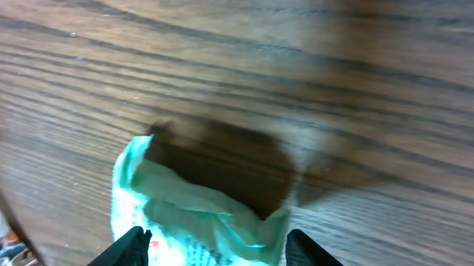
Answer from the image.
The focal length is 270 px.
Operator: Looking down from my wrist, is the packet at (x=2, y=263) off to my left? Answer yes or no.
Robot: yes
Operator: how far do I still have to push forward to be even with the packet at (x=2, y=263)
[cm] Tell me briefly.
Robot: Roughly 7.1 cm.
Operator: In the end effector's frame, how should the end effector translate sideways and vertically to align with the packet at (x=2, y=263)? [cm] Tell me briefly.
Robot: Shift 16.9 cm to the left and 9.4 cm down.
